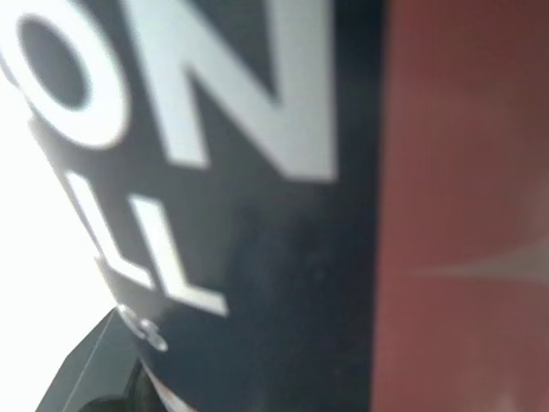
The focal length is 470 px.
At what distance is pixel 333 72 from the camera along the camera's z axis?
0.108ft

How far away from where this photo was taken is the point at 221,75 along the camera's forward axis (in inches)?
1.39

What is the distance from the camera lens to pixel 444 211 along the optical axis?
36mm

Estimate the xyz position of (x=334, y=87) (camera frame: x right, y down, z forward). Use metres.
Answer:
(0.004, -0.008, 0.033)

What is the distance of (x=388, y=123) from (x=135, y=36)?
0.020 metres

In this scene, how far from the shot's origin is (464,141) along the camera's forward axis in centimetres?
3.4

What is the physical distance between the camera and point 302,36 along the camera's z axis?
0.032m

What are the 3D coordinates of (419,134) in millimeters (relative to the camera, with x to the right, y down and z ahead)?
(11, -5, 34)

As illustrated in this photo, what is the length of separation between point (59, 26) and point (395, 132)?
0.094 feet

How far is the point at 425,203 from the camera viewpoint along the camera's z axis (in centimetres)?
3.6

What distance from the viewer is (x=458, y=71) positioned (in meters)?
0.032

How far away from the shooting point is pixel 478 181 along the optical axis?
3.5cm

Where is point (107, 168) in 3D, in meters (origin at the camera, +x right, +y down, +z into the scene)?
(-0.016, -0.004, 0.046)

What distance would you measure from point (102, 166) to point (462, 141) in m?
0.033

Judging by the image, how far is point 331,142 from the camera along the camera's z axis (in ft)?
0.115

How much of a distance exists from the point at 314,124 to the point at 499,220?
0.056 ft
